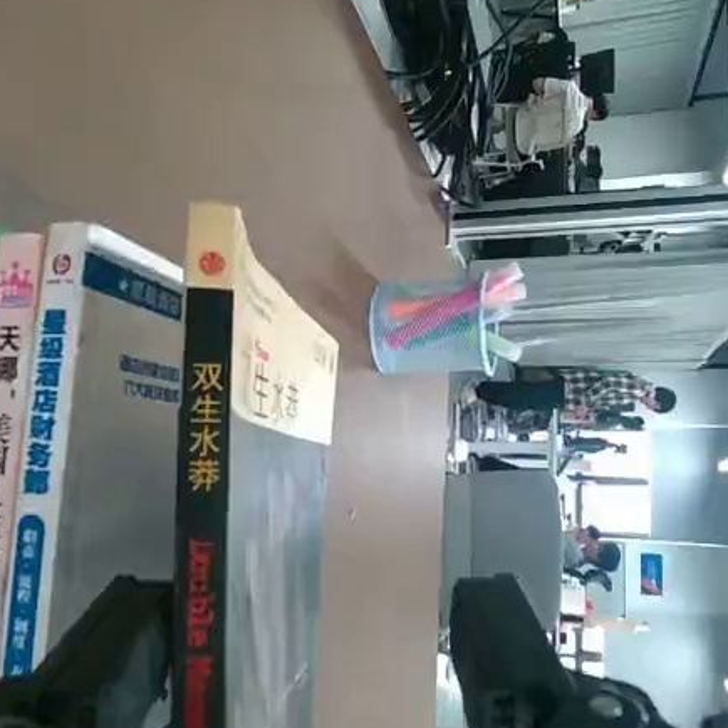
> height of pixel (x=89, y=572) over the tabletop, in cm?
Its height is 4.4cm.
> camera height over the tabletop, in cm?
It's 17.2cm up.
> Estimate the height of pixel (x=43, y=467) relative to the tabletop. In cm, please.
It's 4.0cm up.
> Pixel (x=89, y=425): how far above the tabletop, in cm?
It's 4.5cm up.
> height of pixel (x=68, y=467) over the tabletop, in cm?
Its height is 4.5cm.
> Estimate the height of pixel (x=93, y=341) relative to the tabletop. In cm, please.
It's 4.6cm up.
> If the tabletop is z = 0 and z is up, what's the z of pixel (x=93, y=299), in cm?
It's 4.6cm up.
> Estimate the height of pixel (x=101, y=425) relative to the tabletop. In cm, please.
It's 4.5cm up.
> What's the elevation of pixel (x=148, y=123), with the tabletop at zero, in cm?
It's 0.0cm up.
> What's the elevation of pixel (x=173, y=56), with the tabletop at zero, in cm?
It's 0.0cm up.
